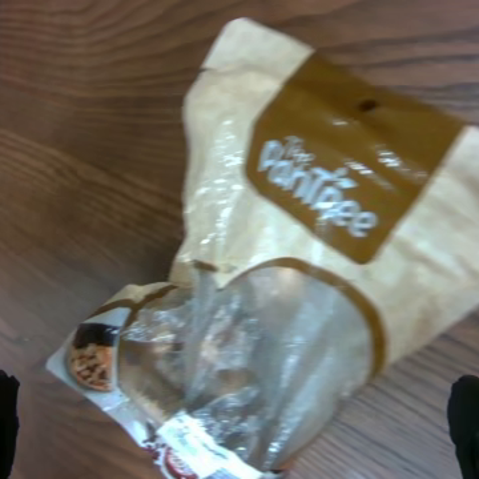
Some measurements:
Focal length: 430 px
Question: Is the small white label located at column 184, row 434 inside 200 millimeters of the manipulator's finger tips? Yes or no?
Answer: yes

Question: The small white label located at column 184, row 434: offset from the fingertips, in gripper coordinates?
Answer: left: 28 millimeters, down: 94 millimeters, forward: 71 millimeters

